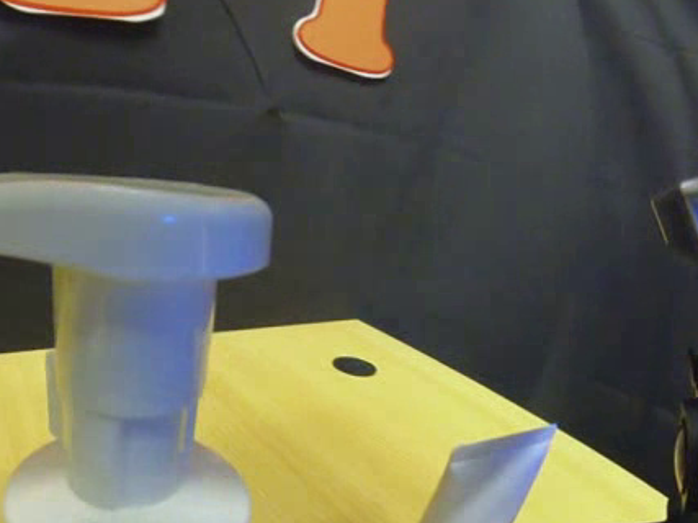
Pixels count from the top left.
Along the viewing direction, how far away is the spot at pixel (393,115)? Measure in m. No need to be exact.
0.70 metres.
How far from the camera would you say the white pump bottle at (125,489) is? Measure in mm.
77 millimetres or so.
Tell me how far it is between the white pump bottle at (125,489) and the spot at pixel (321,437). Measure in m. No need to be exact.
It comes to 0.40 metres.
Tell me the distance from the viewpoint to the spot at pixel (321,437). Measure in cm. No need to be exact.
45 centimetres from the camera.
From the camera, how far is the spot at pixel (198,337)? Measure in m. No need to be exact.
0.08 metres, roughly.
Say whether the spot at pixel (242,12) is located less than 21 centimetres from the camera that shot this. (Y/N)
N.
